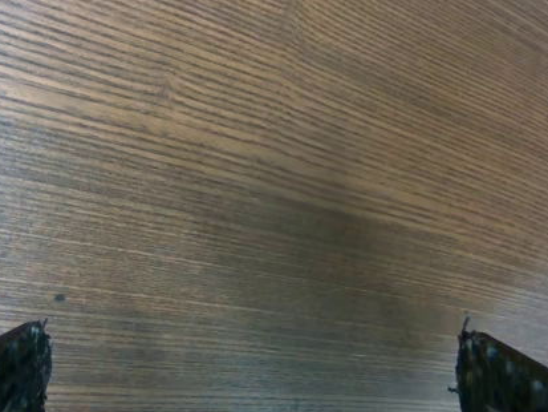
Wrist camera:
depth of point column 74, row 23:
5.1 inches.
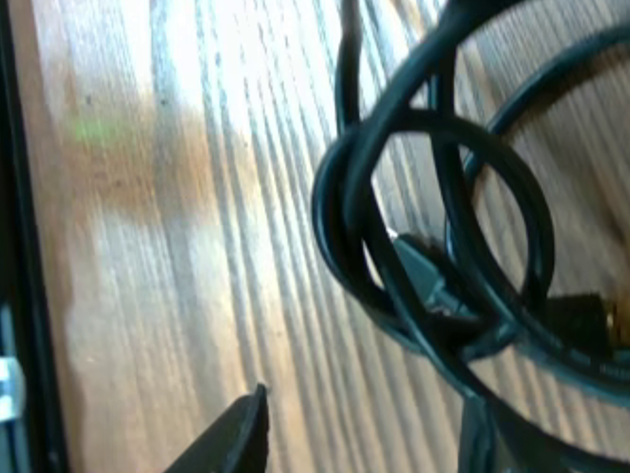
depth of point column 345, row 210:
5.3 inches.
